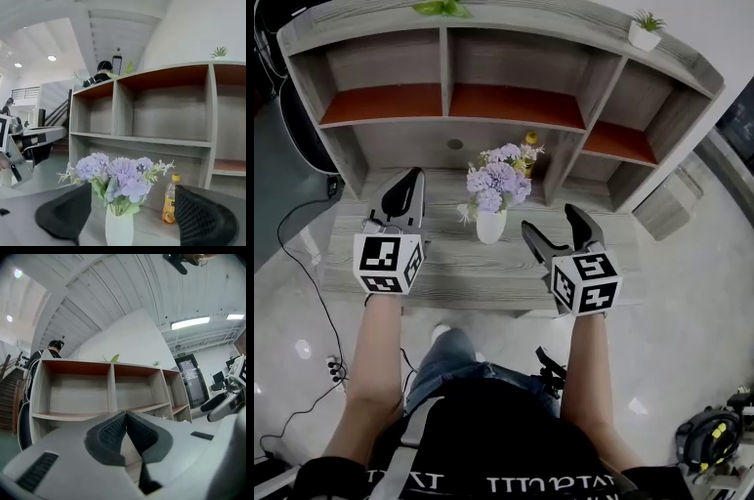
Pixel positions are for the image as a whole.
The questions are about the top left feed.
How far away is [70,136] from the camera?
0.539 metres

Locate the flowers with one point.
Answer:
(116, 175)

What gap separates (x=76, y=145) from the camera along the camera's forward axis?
1.860 ft

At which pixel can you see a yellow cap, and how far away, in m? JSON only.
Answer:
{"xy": [175, 178], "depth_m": 0.304}

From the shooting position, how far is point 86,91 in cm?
50.3

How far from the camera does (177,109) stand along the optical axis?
36.8 cm

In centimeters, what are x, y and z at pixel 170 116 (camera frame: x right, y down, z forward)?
(18.4, -3.0, 38.2)

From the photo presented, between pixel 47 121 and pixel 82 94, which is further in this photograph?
pixel 47 121

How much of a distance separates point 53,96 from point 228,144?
14.550 feet

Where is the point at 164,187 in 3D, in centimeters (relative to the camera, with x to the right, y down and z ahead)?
(16.9, 26.5, 36.0)

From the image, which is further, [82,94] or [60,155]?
[60,155]

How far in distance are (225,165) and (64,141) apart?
12.468 feet

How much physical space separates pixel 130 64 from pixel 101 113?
31.4 cm

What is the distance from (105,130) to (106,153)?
0.410 ft

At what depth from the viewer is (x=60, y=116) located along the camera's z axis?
4.030 meters

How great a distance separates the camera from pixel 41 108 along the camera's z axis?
110.15 inches

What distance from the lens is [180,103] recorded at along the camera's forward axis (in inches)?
14.31

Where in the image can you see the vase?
(119, 233)

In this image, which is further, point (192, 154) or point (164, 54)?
point (164, 54)

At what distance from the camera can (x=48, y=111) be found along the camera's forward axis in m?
3.220
